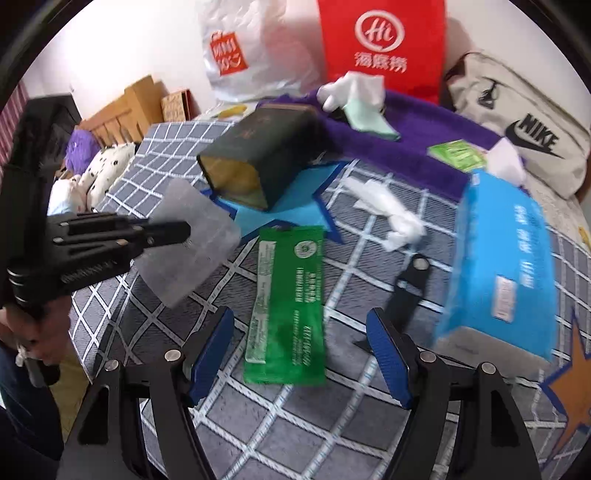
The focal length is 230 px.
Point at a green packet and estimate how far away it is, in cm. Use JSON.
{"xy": [286, 339], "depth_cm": 14.6}
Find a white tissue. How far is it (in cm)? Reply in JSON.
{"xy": [374, 195], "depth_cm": 19.6}
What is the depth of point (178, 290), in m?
0.171
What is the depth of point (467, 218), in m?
0.145
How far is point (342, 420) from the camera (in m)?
0.114
